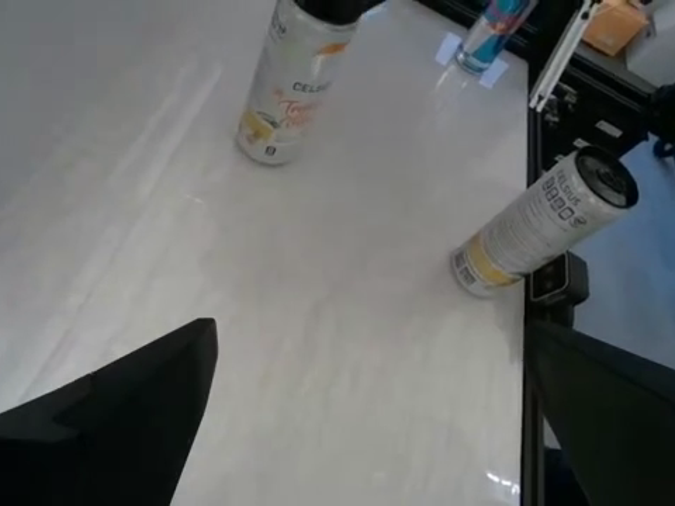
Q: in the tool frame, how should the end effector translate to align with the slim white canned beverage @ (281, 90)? left: 0.045 meters, then up: 0.057 meters
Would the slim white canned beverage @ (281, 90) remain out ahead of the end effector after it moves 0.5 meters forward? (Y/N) N
